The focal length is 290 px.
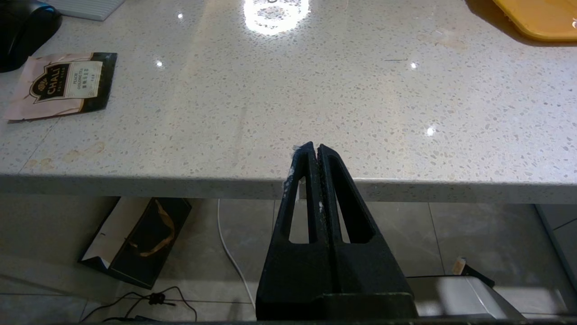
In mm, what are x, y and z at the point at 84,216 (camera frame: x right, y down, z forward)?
(-582, 148, 824)

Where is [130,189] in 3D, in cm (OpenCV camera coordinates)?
(-14.2, 2.2, 26.0)

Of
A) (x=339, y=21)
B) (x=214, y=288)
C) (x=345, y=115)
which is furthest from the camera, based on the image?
(x=214, y=288)

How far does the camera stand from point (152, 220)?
0.918 meters

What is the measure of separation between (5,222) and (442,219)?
1.288 metres

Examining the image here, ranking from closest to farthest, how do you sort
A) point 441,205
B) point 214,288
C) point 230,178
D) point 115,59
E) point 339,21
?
point 230,178 < point 115,59 < point 339,21 < point 214,288 < point 441,205

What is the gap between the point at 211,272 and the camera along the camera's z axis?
1.039 meters

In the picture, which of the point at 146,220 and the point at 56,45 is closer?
the point at 56,45

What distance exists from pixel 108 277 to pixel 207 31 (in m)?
0.947

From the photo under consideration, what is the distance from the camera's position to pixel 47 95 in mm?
293

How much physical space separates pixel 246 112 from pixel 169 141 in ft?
0.248

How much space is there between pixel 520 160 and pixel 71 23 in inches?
20.64

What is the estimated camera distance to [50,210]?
0.718 meters

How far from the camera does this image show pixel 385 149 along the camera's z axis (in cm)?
25.3

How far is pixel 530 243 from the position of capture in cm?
104.5

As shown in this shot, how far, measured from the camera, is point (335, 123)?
0.270 m

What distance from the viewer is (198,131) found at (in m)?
0.270

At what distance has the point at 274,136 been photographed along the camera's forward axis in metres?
0.263

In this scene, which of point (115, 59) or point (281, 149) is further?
point (115, 59)

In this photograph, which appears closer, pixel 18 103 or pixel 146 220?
pixel 18 103

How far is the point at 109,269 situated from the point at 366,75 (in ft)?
2.854

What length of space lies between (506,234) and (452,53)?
104.5cm

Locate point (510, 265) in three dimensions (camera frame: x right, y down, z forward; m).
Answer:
(0.784, 0.353, 1.008)
